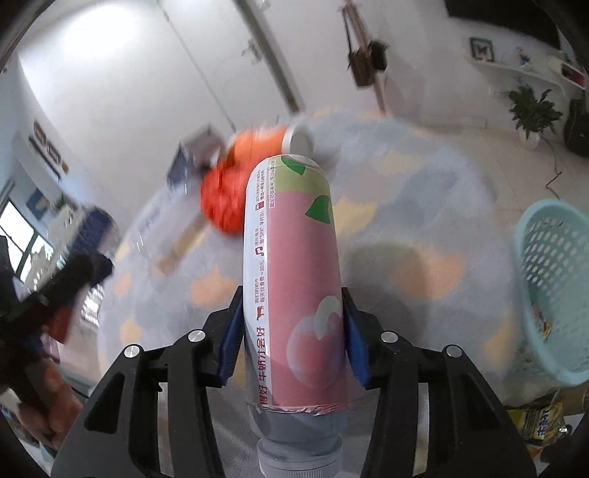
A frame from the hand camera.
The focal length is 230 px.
Quick check: how far is pixel column 276, row 217 from pixel column 311, row 351 in cm?
about 5.8 cm
Are the camera and the table at column 412, row 205 less than 43 cm apart? (yes/no)
yes
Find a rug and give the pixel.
not visible
Find a pink peach-drink bottle. Give the pixel, then the depth in cm.
column 295, row 279, 8.8 cm
Find an orange can and give the pixel.
column 291, row 137
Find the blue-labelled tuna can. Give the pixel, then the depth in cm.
not in this picture
